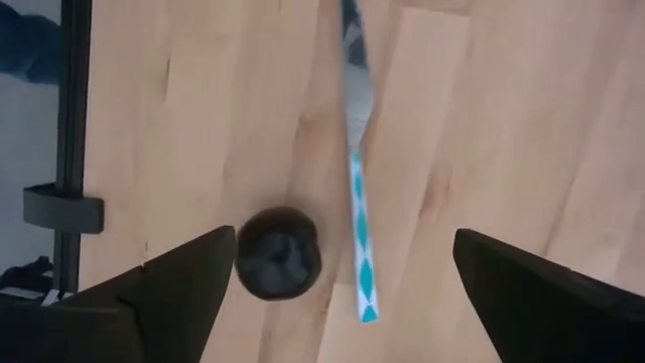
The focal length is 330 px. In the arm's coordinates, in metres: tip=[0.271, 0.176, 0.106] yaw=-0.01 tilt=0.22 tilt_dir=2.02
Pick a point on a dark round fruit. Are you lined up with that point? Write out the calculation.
Dark round fruit: at (279, 253)
Spot straight below the gripper: (352, 185)
Error right in the picture ~ -0.041 m
Error up in the picture ~ -0.033 m
Picture right, in the arm's axes = (cos(yaw), sin(yaw)) = (cos(-0.01), sin(-0.01)) = (1.000, -0.010)
Picture up, in the arm's axes = (-sin(yaw), cos(yaw)) = (0.010, 1.000)
Move = error right * picture right + error up * picture up = -0.041 * (1.000, -0.010) + (-0.033) * (0.010, 1.000) = (-0.041, -0.033) m
Goal = tip + move = (0.271, 0.176) + (-0.041, -0.033) = (0.230, 0.143) m
Length of the move = sqrt((-0.041)**2 + (-0.033)**2) = 0.053 m
Lined up (within 0.02 m)? 0.053 >= 0.02, so no
